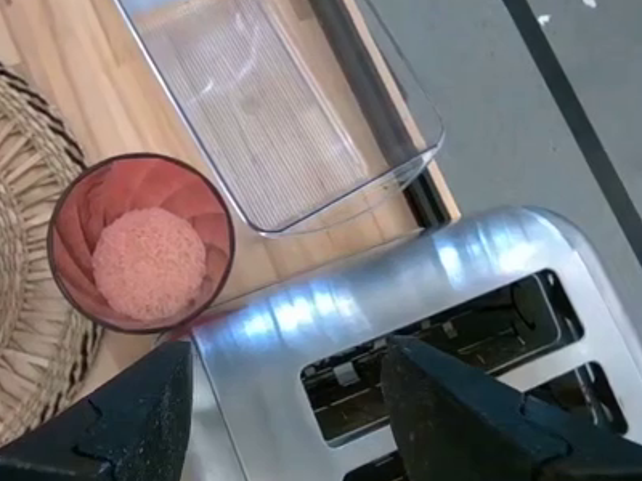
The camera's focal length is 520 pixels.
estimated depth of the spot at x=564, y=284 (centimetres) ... 27.1
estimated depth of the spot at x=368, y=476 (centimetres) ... 22.5
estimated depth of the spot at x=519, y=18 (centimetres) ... 161.1
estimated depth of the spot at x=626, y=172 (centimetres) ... 161.3
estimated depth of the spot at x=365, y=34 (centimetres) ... 46.4
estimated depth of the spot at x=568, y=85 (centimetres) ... 161.3
